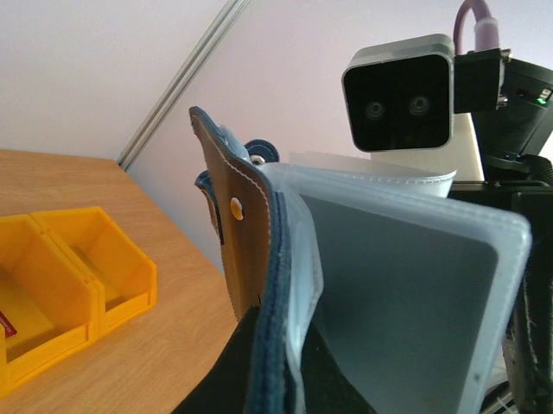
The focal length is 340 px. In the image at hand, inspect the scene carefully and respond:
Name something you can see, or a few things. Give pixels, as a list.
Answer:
- card holder (246, 258)

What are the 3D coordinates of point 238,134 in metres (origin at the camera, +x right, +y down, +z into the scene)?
(-0.087, -0.171, 0.824)

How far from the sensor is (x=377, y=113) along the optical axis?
0.485ft

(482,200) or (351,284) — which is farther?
(482,200)

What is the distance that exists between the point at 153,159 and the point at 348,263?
2.903ft

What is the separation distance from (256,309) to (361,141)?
10.2 centimetres

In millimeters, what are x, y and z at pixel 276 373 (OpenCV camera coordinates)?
(0, 31, 61)

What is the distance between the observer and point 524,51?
2.125 feet

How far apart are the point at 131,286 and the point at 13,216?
0.618 feet

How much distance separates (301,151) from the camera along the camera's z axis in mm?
782

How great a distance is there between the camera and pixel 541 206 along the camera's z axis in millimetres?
122

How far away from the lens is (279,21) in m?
0.784

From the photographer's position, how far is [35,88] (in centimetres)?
59.2

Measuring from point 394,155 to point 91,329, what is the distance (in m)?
0.406

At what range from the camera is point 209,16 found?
0.786 metres

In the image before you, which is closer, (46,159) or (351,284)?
(351,284)

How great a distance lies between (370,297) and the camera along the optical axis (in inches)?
3.37

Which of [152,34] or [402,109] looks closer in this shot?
[402,109]
